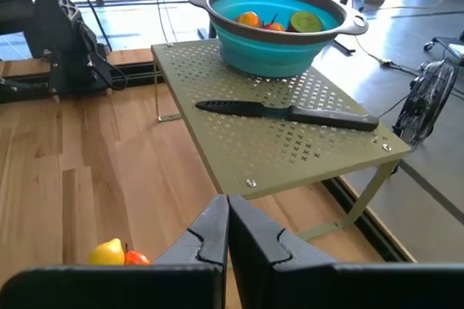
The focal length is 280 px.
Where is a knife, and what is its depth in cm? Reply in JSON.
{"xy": [330, 118], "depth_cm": 33.1}
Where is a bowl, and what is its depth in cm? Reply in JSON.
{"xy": [268, 53], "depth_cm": 34.8}
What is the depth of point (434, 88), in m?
1.519
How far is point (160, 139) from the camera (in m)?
0.520
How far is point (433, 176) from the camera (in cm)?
170.4
